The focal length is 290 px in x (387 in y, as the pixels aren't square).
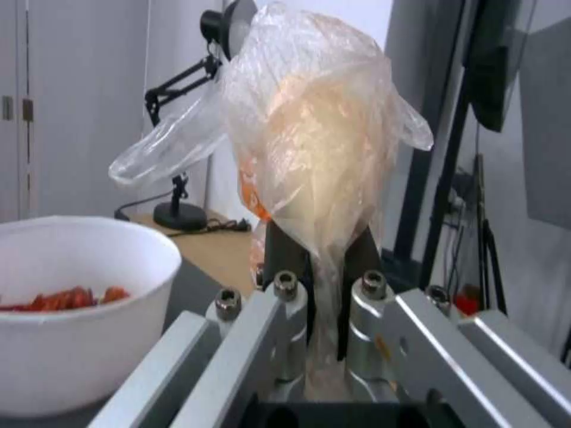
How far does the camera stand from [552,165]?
4.334 feet

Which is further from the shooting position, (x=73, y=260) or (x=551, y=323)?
(x=551, y=323)

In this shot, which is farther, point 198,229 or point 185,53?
point 185,53

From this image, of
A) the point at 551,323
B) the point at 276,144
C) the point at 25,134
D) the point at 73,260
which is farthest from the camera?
the point at 551,323

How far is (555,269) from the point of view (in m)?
2.178

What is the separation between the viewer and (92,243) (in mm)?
428

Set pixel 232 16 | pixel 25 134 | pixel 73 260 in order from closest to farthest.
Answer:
pixel 73 260, pixel 232 16, pixel 25 134

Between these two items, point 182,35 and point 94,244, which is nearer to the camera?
point 94,244

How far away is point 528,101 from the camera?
4.545 ft

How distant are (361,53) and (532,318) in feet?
9.725

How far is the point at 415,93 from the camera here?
0.816 m

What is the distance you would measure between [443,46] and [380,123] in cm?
67.1

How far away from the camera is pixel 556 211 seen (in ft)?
4.473

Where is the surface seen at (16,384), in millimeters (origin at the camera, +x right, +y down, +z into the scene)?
(-242, 116, 259)

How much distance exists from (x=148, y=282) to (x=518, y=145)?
2752 mm

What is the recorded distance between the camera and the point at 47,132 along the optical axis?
86.2 cm

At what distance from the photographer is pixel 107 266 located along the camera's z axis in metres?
0.432

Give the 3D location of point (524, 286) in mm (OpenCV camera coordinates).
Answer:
(1904, 446, 2299)

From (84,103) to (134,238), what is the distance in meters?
0.737

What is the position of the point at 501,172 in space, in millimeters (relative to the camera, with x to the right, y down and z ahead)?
(1747, -245, 2333)

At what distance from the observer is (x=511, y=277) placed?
234.4cm

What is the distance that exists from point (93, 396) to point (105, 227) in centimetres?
21.0
